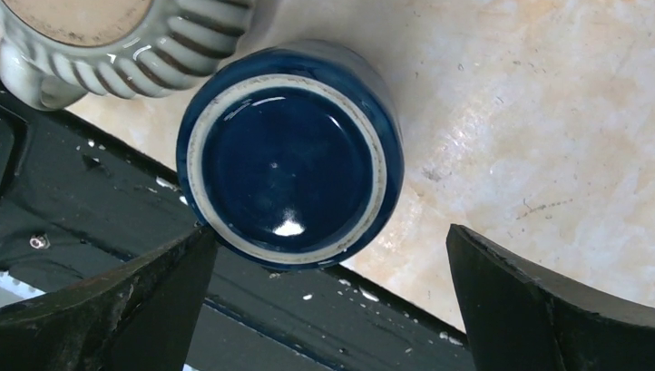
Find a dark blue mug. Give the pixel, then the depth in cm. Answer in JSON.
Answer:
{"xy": [291, 152], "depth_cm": 13.4}

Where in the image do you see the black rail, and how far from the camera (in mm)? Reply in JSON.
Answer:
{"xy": [123, 206], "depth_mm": 240}

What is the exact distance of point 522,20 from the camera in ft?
0.620

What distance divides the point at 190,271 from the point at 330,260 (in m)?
0.050

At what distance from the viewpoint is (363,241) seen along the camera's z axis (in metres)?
0.146

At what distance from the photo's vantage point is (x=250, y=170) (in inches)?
5.43

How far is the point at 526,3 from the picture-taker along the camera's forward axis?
0.610 ft

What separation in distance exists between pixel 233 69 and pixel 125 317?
8.0 centimetres

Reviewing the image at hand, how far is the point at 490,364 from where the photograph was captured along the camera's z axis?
4.22 inches

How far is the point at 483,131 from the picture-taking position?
21.0cm

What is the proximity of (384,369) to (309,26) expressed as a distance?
225mm

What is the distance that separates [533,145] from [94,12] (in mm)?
210

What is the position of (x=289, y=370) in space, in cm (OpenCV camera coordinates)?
(-2.6, 12.7, 27.3)

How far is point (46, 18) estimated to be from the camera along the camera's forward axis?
0.132 m

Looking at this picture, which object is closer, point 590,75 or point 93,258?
point 590,75

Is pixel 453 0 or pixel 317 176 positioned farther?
pixel 453 0

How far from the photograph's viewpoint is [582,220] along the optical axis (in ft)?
0.734

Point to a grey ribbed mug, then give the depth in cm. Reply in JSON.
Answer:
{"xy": [110, 21], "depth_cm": 13.1}

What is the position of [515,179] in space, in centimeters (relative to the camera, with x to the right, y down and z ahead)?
(10.7, -0.4, 21.8)
